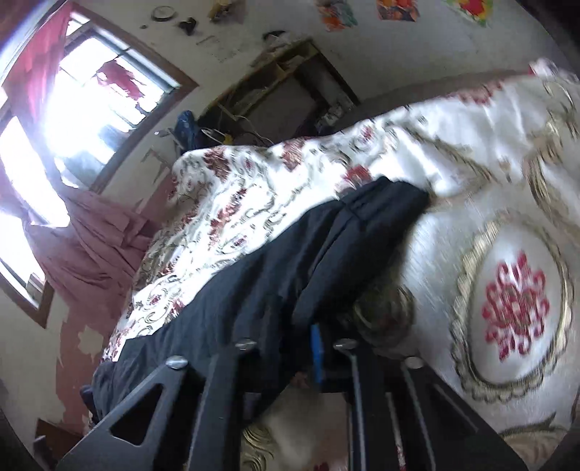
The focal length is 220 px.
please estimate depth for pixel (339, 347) About 7.4 centimetres from the camera.
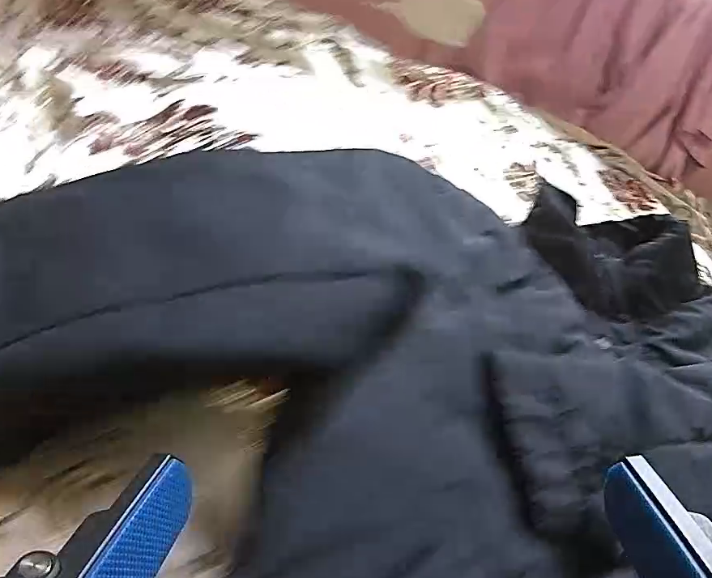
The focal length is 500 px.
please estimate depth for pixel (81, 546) About 7.3 centimetres from the camera.
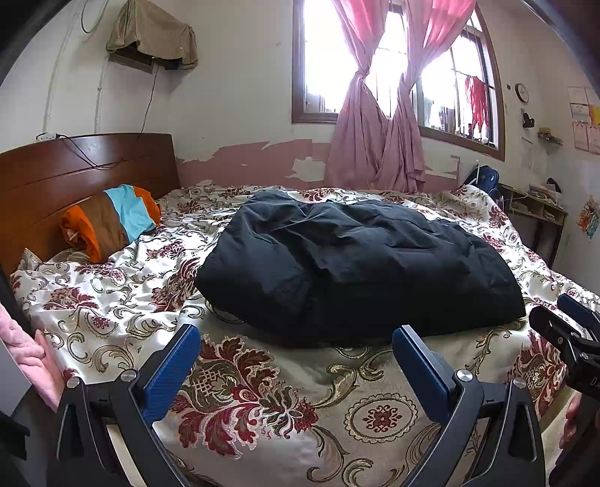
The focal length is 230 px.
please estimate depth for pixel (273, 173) About 149.2 centimetres from the camera.
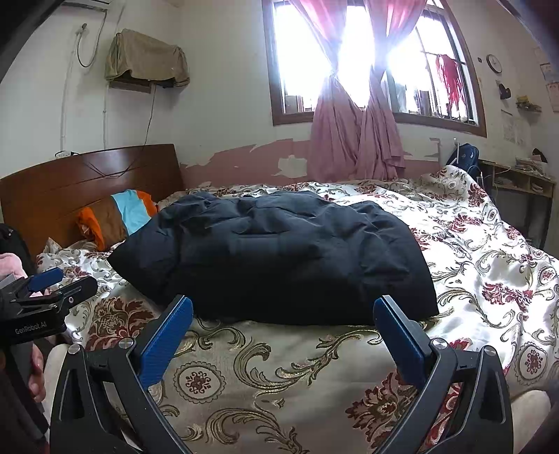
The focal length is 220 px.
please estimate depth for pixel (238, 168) About 161.4 centimetres from the camera.
